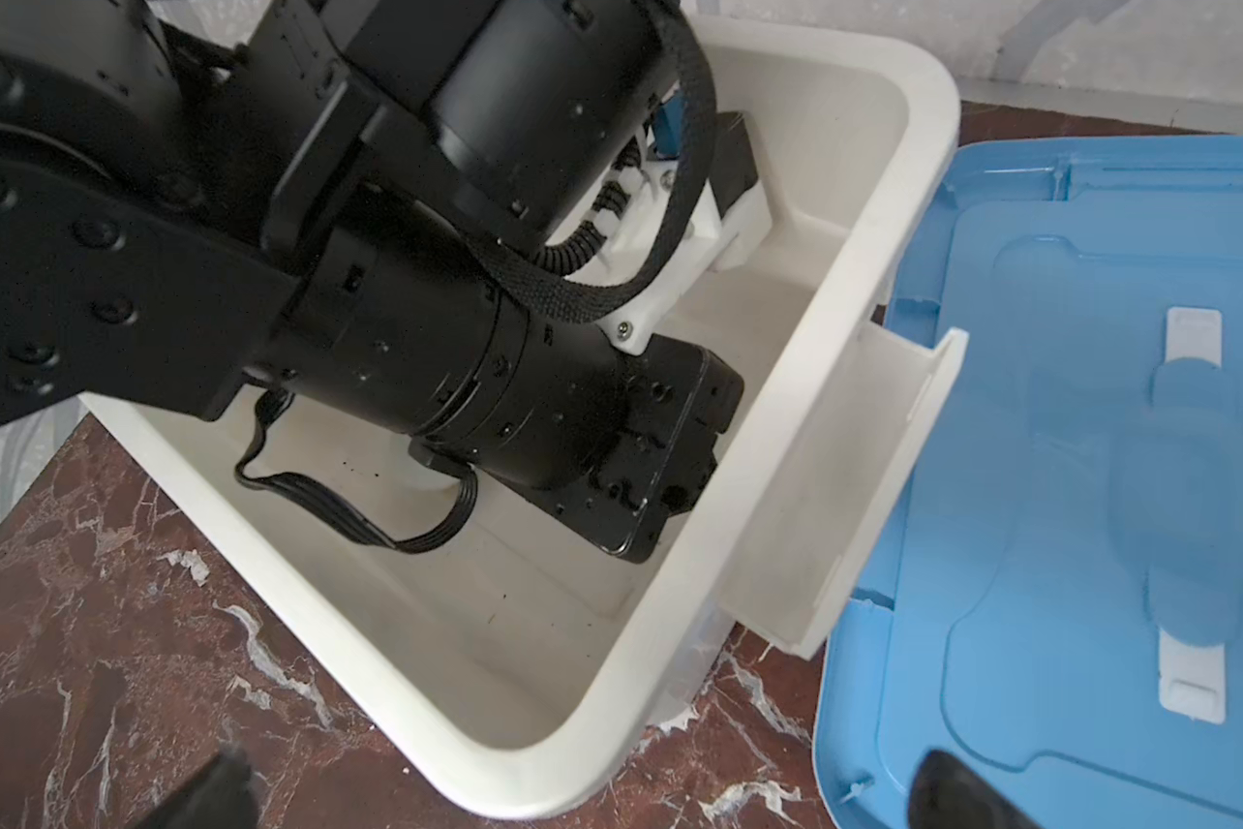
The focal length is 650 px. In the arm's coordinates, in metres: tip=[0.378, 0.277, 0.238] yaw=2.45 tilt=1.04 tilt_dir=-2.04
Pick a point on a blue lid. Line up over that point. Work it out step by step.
Blue lid: pixel (1208, 518)
Where the gripper would land: (756, 798)
Gap right in the picture ≈ 0.192 m
Gap up in the picture ≈ 0.089 m
Picture right, in the arm's axes = (cos(yaw), sin(yaw)) = (cos(2.45), sin(2.45)) = (-0.770, 0.638)
Picture up, in the arm's axes = (-sin(yaw), cos(yaw)) = (-0.638, -0.770)
Move = gap right · picture right + gap up · picture up = 0.192 · (-0.770, 0.638) + 0.089 · (-0.638, -0.770) = (-0.205, 0.054) m
Goal = tip + move = (0.378, 0.277) + (-0.205, 0.054) = (0.173, 0.331) m
Length of the move = √((-0.205)² + 0.054²) = 0.212 m
Lined up before the move (within 0.02 m)? 0.212 ≥ 0.02, so no
